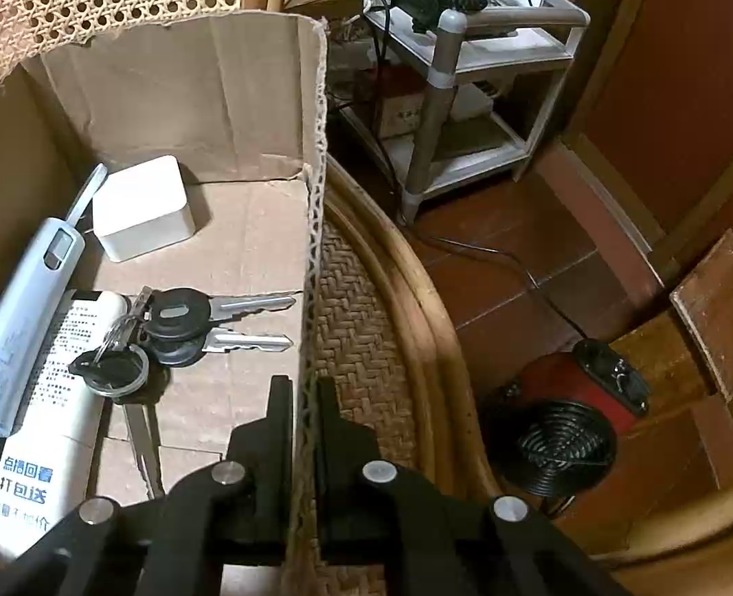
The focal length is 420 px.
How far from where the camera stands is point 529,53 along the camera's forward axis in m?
0.549

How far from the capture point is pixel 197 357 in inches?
6.91

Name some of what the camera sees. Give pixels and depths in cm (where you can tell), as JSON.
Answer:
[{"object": "keys", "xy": [165, 332], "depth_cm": 17.0}, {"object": "box", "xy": [311, 209]}]

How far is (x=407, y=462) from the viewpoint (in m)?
0.175

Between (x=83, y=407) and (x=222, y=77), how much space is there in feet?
0.532

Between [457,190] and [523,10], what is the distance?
42.8cm

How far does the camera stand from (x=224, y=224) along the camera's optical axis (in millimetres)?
214

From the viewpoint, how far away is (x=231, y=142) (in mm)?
205

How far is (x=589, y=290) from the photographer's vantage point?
30.87 inches

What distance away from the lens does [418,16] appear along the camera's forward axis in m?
0.496

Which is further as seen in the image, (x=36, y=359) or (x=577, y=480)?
(x=577, y=480)

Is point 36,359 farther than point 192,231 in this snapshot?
No

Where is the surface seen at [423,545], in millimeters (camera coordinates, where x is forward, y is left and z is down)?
(62, -11, 41)

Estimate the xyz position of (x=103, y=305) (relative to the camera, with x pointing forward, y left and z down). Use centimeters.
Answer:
(17.3, 12.4, 0.5)

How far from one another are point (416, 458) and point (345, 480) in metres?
0.106

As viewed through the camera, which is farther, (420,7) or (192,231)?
(420,7)

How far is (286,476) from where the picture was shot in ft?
0.266

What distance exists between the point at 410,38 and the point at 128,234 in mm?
502
